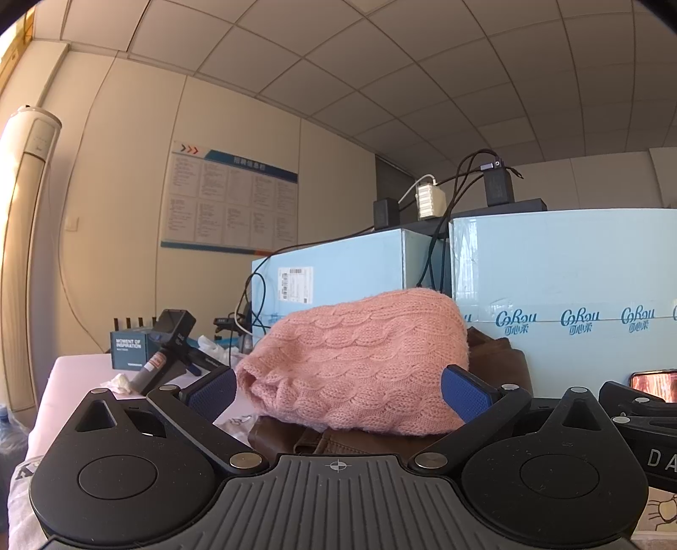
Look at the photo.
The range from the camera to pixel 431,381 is 0.2 m.
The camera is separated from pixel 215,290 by 2.1 m.
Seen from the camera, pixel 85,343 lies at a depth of 1.4 m.
